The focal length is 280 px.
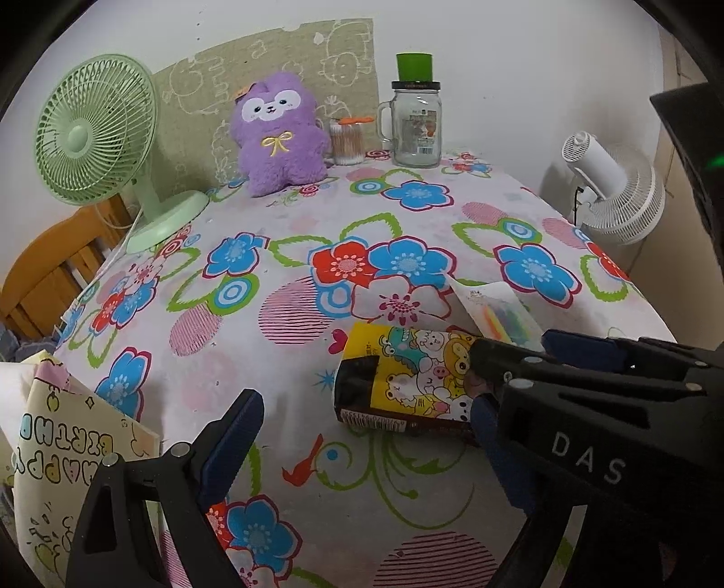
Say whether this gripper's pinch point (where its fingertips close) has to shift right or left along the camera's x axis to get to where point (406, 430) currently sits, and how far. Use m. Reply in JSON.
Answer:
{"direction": "right", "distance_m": 0.019}

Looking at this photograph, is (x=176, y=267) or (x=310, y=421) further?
(x=176, y=267)

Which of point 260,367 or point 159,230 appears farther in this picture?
point 159,230

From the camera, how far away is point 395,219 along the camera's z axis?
26.9 centimetres

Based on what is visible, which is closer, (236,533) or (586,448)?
(586,448)

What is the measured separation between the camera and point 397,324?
0.587ft

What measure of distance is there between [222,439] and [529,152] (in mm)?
762

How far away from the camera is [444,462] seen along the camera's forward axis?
11.9 centimetres

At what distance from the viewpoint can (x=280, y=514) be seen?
0.347 feet

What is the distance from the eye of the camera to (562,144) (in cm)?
48.6

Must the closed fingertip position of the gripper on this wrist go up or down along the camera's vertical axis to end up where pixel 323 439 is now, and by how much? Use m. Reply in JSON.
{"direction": "down", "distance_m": 0.029}

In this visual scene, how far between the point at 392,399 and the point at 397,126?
0.389m

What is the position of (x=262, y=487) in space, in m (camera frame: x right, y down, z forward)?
(-0.052, 0.087, 0.116)

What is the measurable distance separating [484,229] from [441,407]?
202 millimetres

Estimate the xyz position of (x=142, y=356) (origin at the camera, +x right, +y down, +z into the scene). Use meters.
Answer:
(-0.188, 0.034, 0.179)

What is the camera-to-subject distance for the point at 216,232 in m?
0.301

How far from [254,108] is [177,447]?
1.425 ft

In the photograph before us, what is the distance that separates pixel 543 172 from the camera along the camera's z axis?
0.550m

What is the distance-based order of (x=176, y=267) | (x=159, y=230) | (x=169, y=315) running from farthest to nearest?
(x=159, y=230) > (x=176, y=267) > (x=169, y=315)

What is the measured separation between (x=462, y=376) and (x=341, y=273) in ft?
0.425

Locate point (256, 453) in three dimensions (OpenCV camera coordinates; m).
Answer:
(-0.058, 0.074, 0.128)

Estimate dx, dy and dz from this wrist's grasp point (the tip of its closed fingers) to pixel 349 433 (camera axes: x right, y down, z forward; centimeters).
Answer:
(-0.8, 2.6, 0.4)

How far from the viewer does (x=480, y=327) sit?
16.3 cm

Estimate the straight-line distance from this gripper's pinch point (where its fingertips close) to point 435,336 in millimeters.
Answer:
45

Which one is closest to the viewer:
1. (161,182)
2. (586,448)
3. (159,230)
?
(586,448)

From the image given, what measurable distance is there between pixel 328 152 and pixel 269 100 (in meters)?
0.138

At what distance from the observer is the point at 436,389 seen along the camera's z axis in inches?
4.78
